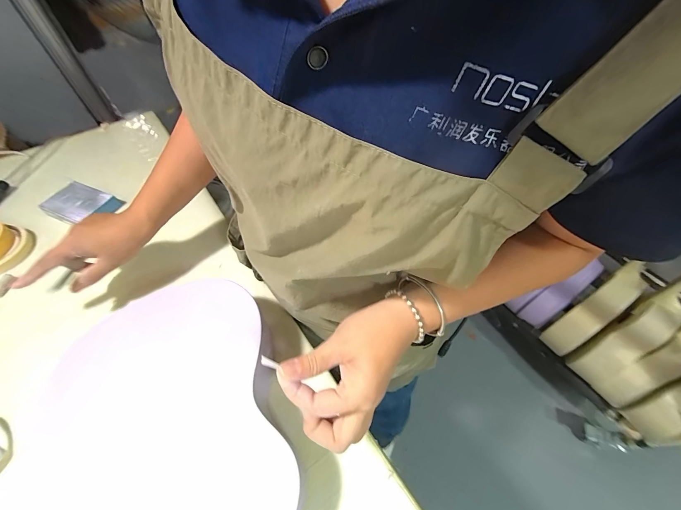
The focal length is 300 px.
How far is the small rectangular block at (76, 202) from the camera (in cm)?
50.9
